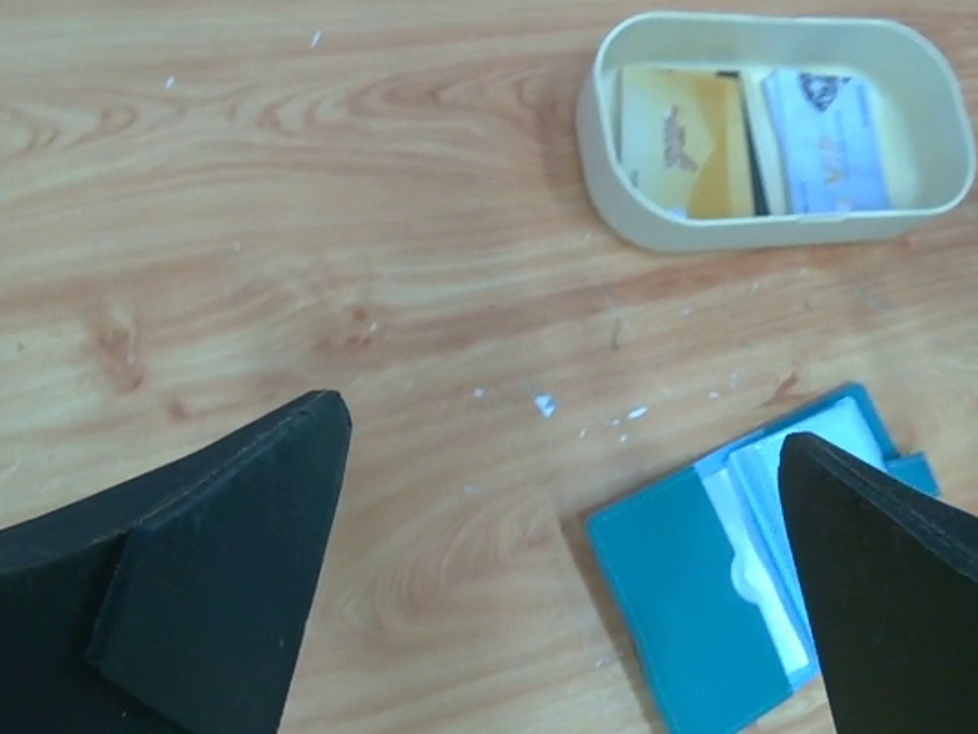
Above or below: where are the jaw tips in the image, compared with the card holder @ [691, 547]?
above
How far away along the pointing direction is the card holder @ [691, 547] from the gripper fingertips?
0.062 metres
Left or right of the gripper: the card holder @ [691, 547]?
right
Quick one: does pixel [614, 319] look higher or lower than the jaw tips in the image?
higher
